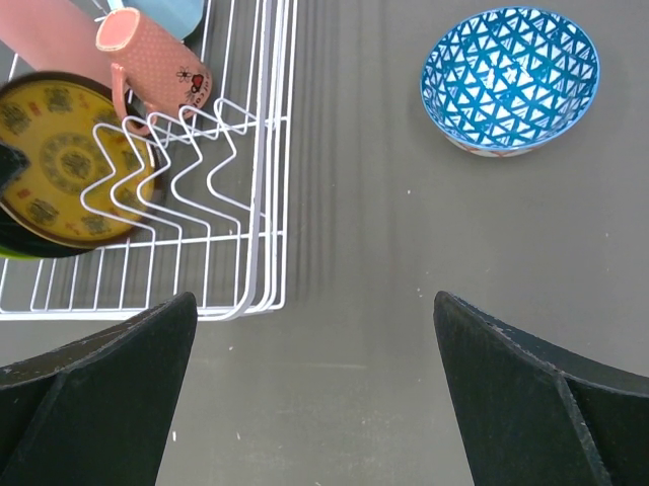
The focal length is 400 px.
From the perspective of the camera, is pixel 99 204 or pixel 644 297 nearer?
pixel 644 297

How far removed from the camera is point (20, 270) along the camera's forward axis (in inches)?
17.39

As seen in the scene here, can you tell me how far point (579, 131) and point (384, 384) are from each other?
252mm

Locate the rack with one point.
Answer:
(266, 201)

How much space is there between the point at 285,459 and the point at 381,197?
0.748 ft

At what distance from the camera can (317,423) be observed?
1.027 feet

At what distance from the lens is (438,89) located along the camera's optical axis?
1.032 ft

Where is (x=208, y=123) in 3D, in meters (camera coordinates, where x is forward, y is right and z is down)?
(0.414, -0.121, -0.129)

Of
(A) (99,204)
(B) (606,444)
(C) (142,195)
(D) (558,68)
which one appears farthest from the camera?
(C) (142,195)

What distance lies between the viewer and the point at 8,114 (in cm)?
30.5

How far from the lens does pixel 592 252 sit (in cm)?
28.9

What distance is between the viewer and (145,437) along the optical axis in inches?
4.16

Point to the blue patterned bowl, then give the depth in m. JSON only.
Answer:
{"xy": [510, 80], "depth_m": 0.322}

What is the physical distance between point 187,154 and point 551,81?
13.34 inches

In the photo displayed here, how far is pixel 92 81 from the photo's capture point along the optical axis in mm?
346

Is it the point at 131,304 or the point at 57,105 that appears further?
the point at 131,304

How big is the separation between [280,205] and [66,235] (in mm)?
182

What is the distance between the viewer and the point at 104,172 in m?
0.36

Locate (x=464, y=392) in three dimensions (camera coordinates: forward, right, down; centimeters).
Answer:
(11.8, 4.2, 4.4)
